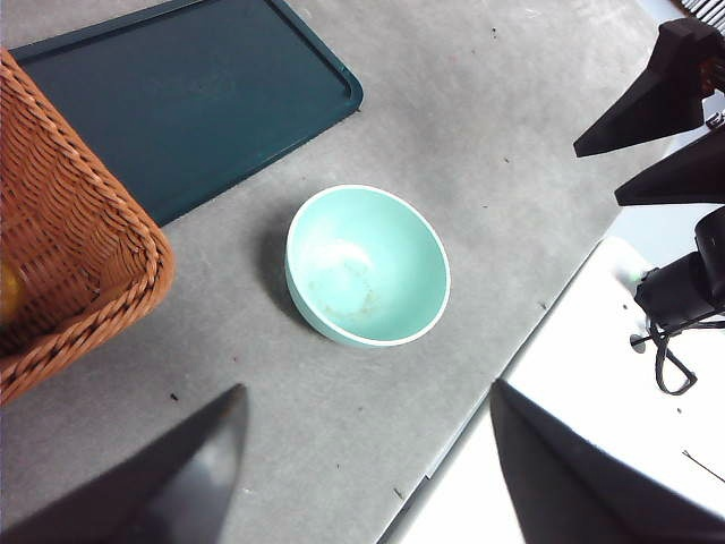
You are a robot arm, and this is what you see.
> Looking at this photo, what's the depth of pixel 127,507? Round it.
7 centimetres
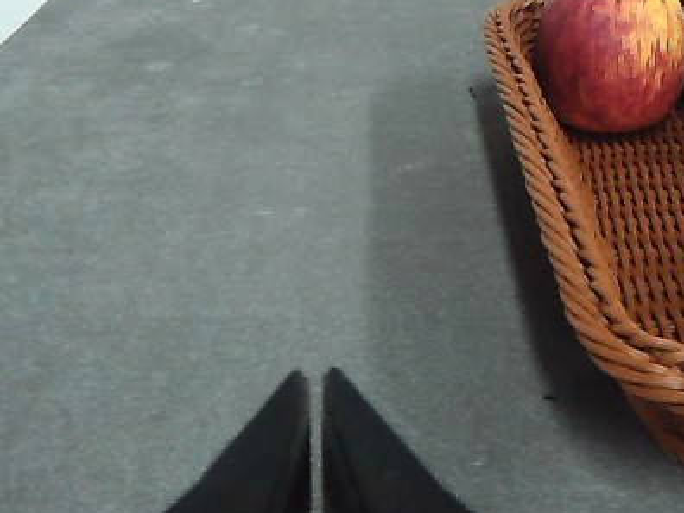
> Looking at this photo, what's the depth of pixel 588,196? Round it.
35 centimetres
